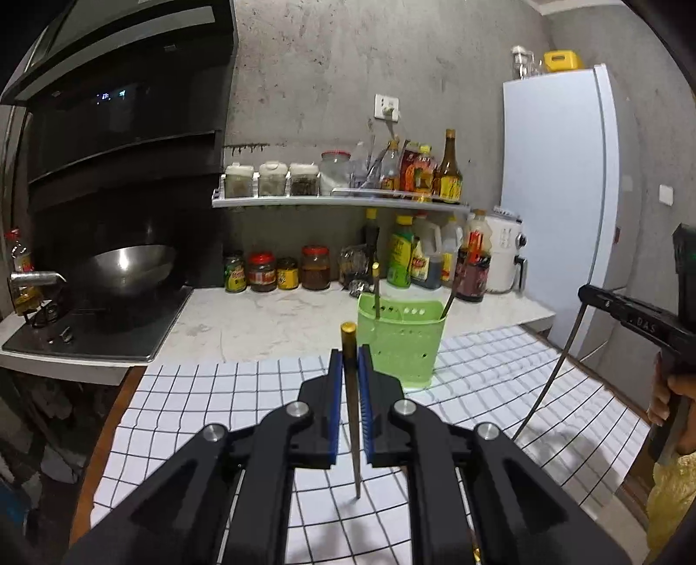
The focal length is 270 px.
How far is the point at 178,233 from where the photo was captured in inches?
27.59

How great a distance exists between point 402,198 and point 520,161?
582mm

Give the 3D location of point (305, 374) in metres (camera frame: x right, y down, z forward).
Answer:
(-0.074, 0.144, 0.452)

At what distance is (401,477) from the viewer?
0.266 m

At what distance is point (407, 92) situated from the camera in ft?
2.406

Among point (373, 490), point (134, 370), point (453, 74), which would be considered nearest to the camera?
point (373, 490)

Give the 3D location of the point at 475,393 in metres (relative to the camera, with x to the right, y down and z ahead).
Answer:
(0.223, 0.175, 0.406)

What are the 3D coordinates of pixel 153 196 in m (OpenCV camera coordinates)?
(-0.594, -0.295, 0.623)

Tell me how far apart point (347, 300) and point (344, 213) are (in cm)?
28.4

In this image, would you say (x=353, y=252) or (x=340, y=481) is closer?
(x=340, y=481)

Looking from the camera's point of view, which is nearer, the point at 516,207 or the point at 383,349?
the point at 383,349

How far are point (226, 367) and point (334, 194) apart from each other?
0.525 m

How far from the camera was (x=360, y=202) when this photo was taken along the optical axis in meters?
0.710

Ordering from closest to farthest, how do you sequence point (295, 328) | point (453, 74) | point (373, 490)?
1. point (373, 490)
2. point (295, 328)
3. point (453, 74)

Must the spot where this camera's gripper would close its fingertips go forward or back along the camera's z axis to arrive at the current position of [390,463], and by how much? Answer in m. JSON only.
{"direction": "back", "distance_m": 0.063}

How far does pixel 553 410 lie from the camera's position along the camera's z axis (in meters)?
0.337

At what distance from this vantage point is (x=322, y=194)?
0.724 m

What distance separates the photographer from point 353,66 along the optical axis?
0.654m

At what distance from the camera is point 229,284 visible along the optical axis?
768 mm

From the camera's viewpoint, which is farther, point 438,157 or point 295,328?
point 438,157

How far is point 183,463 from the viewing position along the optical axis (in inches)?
2.01

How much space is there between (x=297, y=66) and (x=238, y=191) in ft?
1.535

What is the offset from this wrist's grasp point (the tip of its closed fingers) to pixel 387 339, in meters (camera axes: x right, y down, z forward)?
(0.061, 0.036, 0.273)

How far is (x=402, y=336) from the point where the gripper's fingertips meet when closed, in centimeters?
28.3

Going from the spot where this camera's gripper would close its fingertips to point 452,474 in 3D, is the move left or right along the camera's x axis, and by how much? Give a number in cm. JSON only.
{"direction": "right", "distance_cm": 2.6}

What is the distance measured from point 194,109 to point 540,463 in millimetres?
1085

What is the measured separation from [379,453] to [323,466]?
0.016m
